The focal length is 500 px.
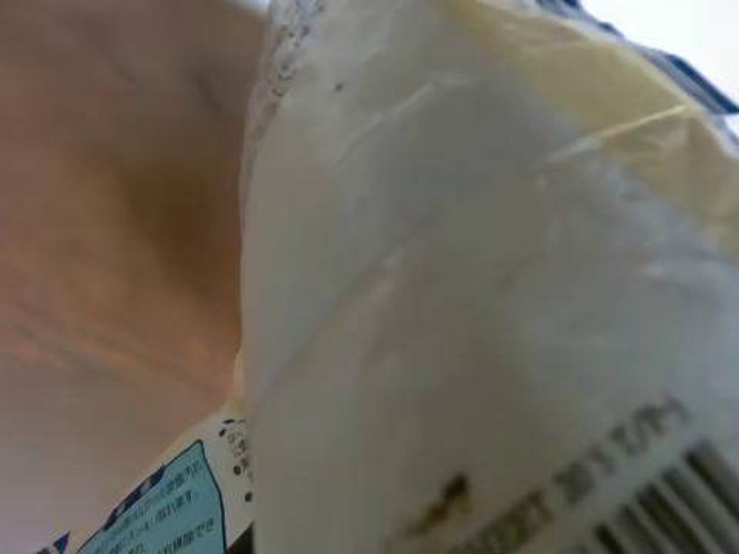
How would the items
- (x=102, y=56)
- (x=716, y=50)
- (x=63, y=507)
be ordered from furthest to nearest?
1. (x=716, y=50)
2. (x=102, y=56)
3. (x=63, y=507)

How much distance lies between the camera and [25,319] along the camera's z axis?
31.9 cm

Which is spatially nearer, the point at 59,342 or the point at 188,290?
the point at 59,342

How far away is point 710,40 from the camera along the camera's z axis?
443mm

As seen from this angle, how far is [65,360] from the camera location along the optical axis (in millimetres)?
327

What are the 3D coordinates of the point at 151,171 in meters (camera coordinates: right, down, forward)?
(-0.169, -0.082, 0.380)

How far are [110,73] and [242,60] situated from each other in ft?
0.369

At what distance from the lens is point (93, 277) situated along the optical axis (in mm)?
346

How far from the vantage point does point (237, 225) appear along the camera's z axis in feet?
1.344

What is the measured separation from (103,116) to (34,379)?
0.197 metres

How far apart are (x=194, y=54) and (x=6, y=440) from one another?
32.3cm

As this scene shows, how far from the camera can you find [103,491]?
1.069ft

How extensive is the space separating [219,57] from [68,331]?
0.258 meters

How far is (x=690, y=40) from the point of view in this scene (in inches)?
17.29

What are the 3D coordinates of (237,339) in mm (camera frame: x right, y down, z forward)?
(-105, 50, 393)

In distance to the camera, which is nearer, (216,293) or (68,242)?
(68,242)

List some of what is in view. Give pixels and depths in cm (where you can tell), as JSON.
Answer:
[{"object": "teal label panel", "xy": [162, 516]}, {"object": "blurred brown wooden table", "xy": [23, 231], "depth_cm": 32.8}, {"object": "barcode", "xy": [672, 508]}, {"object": "crinkled pale packet", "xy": [499, 262]}]

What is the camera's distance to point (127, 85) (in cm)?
38.2
